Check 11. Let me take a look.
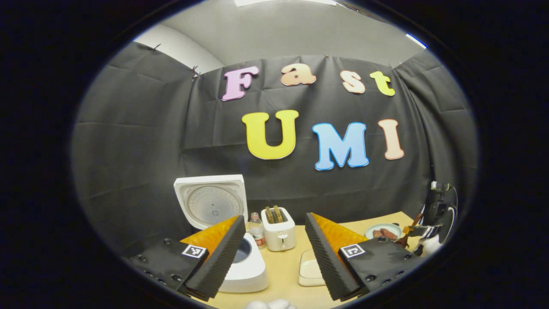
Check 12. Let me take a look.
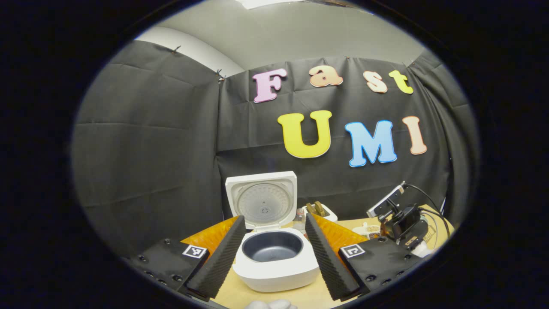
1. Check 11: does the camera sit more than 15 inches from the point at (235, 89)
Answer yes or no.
Yes.
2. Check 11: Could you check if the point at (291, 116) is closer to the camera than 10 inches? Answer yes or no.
No.
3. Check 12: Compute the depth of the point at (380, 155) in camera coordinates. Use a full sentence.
Relative to the camera, the point at (380, 155) sits at a depth of 27.1 inches.
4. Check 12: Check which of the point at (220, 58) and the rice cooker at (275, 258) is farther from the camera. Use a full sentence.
Between the point at (220, 58) and the rice cooker at (275, 258), the greater distance from the camera belongs to the point at (220, 58).
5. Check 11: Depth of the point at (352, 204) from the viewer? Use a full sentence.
From where the picture was taken, the point at (352, 204) is about 29.0 inches away.
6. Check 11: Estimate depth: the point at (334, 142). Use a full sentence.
From where the picture was taken, the point at (334, 142) is about 30.1 inches away.
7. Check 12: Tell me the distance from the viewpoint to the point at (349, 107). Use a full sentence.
Seen from the camera, the point at (349, 107) lies at a depth of 30.1 inches.
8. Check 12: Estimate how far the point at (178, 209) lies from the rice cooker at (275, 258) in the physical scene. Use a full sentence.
The Euclidean distance from the rice cooker at (275, 258) to the point at (178, 209) measures 25.2 inches.
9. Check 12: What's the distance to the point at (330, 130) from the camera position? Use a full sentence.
Relative to the camera, the point at (330, 130) sits at a depth of 31.8 inches.
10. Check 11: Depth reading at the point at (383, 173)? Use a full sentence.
From where the picture was taken, the point at (383, 173) is about 27.1 inches away.
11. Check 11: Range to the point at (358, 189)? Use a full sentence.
Relative to the camera, the point at (358, 189) sits at a depth of 28.7 inches.
